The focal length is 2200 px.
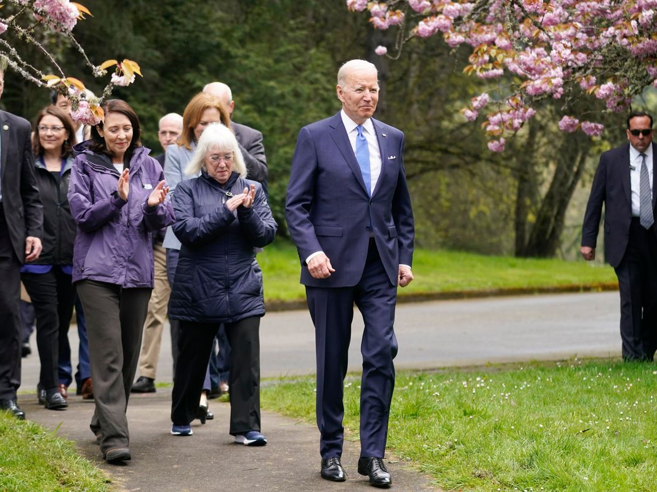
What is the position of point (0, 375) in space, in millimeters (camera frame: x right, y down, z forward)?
(-2268, 896, 15230)

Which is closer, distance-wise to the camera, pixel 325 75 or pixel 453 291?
pixel 453 291

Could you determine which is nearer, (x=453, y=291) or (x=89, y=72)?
(x=453, y=291)

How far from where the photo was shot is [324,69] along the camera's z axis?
48.7 m

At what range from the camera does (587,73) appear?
18.4 meters

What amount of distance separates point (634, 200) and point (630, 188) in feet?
0.37

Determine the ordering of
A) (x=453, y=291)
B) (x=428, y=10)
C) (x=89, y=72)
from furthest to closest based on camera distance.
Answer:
(x=89, y=72)
(x=453, y=291)
(x=428, y=10)

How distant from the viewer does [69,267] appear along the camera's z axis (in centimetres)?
1740

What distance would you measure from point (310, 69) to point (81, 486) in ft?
123

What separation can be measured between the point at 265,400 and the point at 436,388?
153 cm

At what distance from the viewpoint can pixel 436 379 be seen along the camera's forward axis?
701 inches

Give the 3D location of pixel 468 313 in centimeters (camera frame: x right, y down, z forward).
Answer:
(205, 99, 3238)

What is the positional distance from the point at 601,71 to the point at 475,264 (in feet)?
94.4

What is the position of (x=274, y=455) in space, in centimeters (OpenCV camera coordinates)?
(-32, 124, 1298)

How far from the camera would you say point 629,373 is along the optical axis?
17.5 meters

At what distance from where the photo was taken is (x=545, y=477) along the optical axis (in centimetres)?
1094

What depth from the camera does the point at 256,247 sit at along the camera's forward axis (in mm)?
14163

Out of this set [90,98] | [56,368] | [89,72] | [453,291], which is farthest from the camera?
[89,72]

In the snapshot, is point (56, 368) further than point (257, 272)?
Yes

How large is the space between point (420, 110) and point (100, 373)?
146ft

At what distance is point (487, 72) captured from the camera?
68.1 feet

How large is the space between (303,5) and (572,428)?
36524 millimetres

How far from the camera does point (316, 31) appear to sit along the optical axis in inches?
2165
